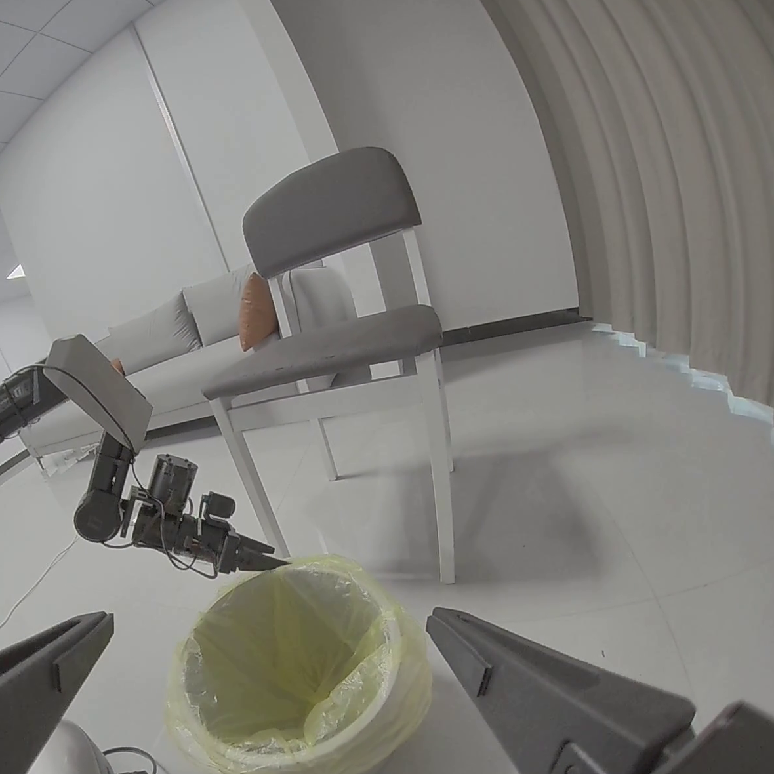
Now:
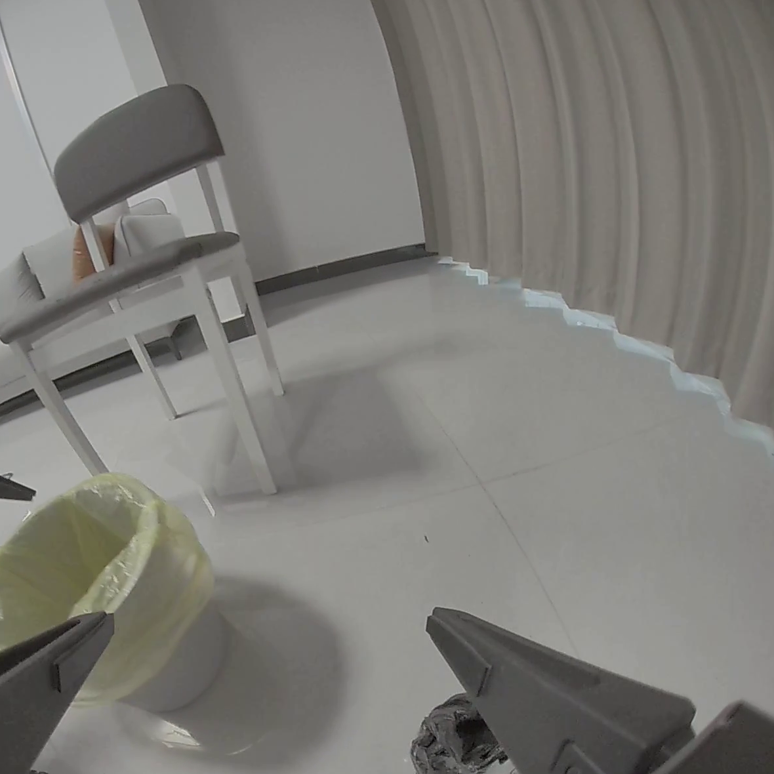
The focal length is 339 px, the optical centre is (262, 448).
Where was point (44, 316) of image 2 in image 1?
[259, 381]
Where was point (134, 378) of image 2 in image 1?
[294, 427]
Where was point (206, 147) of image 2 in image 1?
[403, 216]
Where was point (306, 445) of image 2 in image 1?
[482, 533]
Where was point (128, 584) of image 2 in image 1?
[380, 696]
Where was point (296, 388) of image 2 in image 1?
[466, 466]
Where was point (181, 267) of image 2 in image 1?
[421, 355]
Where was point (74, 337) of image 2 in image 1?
[284, 405]
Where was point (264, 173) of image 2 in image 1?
[420, 230]
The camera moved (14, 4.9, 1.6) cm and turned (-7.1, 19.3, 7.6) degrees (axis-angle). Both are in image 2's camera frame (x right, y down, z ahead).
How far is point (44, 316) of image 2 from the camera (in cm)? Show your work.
Same point in image 1: (259, 381)
Lens distortion: too large to triangulate
Depth ≈ 42.4 cm
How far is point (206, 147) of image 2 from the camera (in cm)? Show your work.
Same point in image 1: (403, 216)
Lens distortion: too large to triangulate
Depth ≈ 54.2 cm
